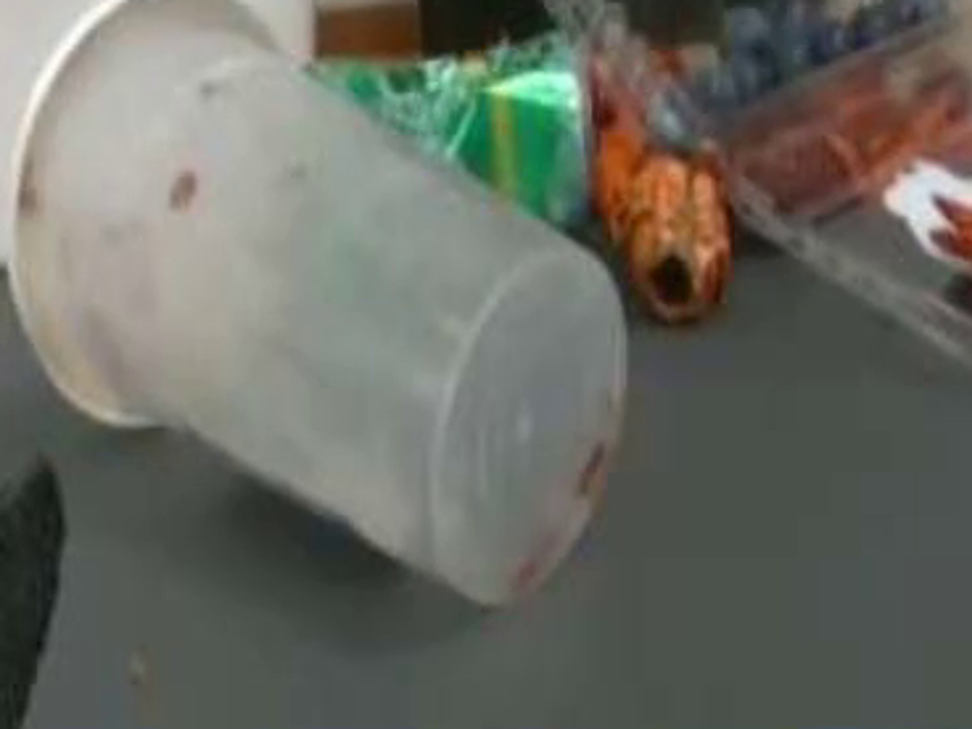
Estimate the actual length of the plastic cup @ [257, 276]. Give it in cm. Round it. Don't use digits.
Fifteen centimetres
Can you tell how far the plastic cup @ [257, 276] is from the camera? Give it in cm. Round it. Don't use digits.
Twenty-seven centimetres
